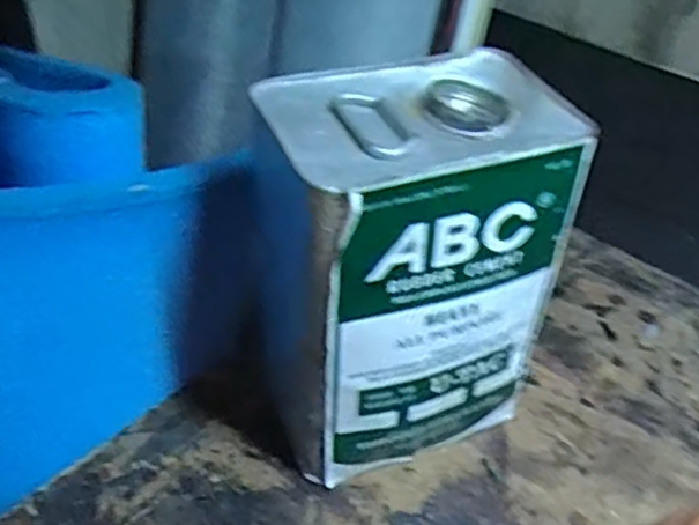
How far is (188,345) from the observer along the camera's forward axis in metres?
0.494

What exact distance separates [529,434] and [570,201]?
0.192 m

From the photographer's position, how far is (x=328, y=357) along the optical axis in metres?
0.383

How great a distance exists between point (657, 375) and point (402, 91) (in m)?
0.306

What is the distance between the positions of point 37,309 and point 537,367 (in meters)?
0.345

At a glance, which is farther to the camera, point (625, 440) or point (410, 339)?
point (625, 440)

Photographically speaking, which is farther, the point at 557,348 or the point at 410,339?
the point at 557,348

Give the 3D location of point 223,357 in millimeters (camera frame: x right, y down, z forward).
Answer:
(-87, 66, 507)

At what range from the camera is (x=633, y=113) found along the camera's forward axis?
64.7cm

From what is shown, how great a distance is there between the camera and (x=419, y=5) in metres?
0.552

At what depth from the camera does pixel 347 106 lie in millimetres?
379

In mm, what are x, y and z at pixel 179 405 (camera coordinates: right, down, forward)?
(-116, 97, 502)

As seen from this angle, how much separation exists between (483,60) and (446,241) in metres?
0.127

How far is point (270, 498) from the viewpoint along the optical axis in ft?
1.497

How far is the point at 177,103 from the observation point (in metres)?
0.546

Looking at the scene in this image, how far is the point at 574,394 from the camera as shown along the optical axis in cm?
52.5

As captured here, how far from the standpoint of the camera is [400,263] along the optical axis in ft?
1.171

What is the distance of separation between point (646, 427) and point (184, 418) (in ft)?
1.049

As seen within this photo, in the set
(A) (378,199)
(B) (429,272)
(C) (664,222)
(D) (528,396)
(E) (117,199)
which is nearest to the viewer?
(A) (378,199)

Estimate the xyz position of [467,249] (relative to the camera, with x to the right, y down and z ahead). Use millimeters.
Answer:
(60, -7, 368)

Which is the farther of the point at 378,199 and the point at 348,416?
the point at 348,416

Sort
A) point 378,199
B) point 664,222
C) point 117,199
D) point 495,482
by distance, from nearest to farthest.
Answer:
point 378,199 → point 117,199 → point 495,482 → point 664,222

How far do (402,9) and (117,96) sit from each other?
226 millimetres
